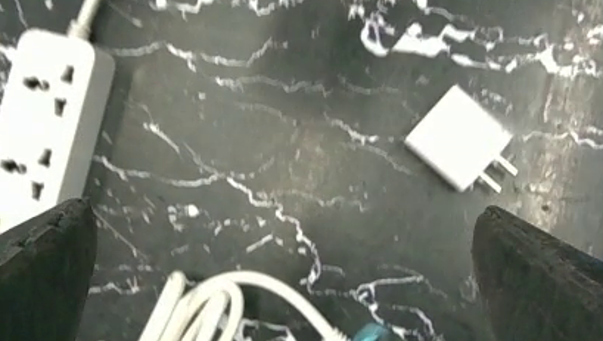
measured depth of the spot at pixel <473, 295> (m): 0.362
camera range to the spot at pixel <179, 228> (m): 0.382
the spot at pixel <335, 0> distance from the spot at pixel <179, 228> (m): 0.165
